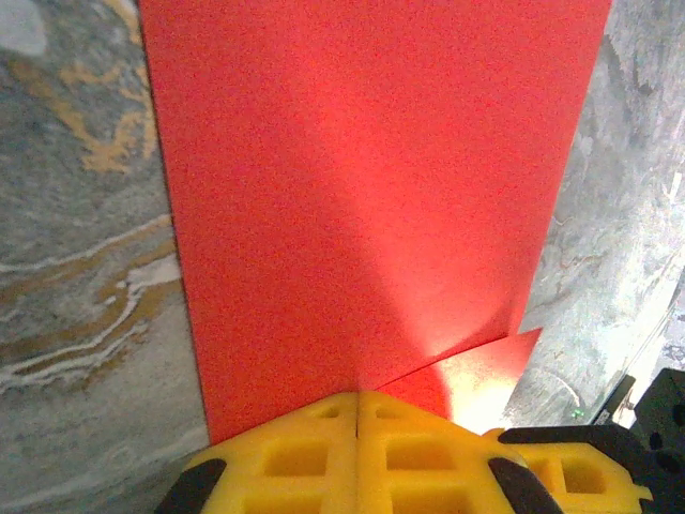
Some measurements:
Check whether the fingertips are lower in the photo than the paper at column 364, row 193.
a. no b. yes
b
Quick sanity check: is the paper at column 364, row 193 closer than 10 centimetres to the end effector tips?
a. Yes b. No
a
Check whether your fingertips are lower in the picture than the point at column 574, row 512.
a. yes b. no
b
